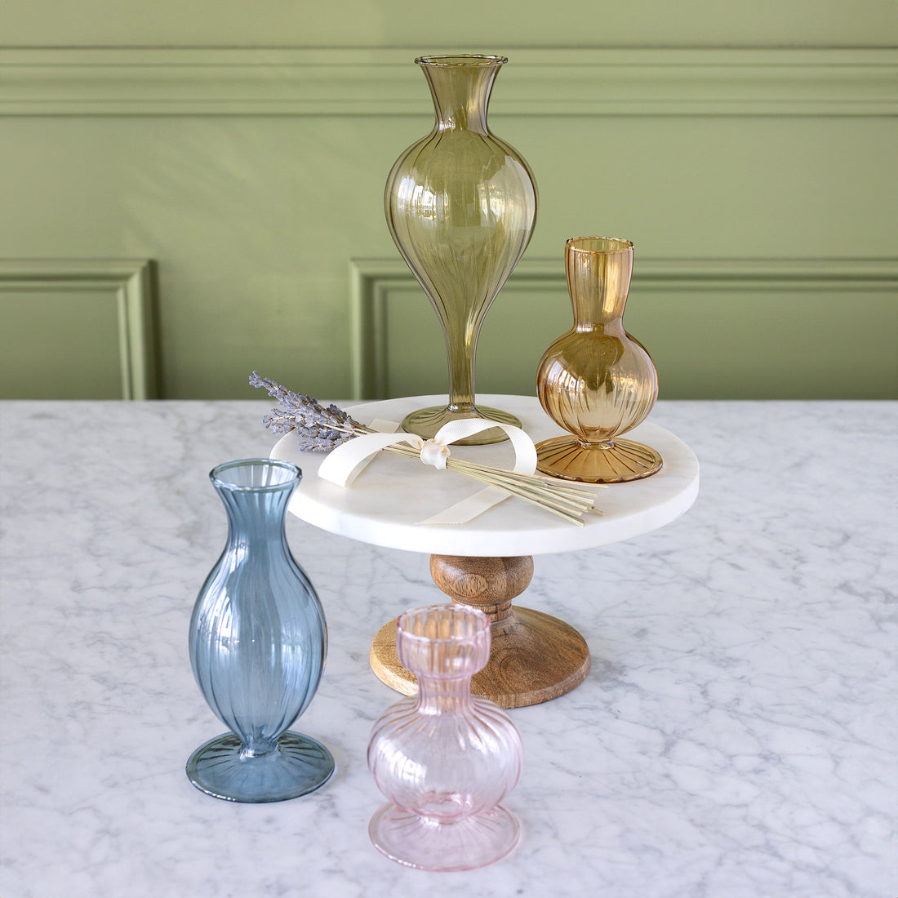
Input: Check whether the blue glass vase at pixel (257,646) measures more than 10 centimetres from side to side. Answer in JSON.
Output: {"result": false}
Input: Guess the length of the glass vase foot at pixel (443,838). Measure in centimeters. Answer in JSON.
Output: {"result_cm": 7.9}
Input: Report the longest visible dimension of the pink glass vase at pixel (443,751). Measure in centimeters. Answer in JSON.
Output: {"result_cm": 13.6}
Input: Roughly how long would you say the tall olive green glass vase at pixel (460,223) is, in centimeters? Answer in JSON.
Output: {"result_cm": 23.2}
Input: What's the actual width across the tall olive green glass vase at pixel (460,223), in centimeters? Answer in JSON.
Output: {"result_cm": 8.8}
